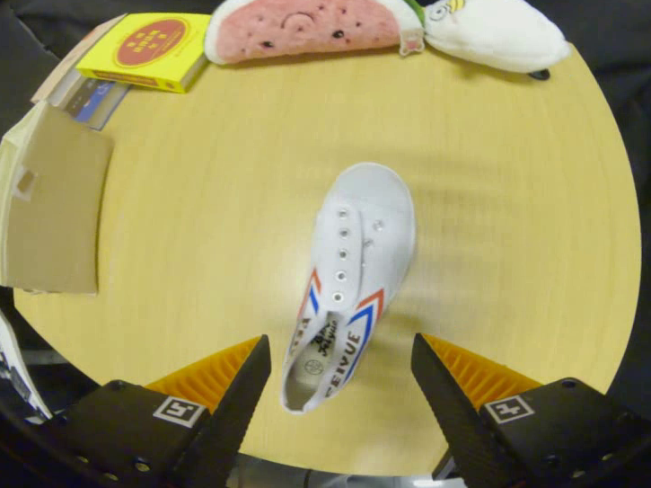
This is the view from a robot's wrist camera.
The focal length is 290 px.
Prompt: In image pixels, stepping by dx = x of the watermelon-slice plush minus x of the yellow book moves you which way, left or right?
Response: right

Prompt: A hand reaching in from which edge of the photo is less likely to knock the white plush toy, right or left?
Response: left

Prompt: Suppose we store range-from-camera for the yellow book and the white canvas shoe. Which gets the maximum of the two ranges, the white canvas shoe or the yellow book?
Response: the yellow book

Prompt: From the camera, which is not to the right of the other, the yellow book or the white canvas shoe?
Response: the yellow book

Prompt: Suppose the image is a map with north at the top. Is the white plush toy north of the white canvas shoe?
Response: yes

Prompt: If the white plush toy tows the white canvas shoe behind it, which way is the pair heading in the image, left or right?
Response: right

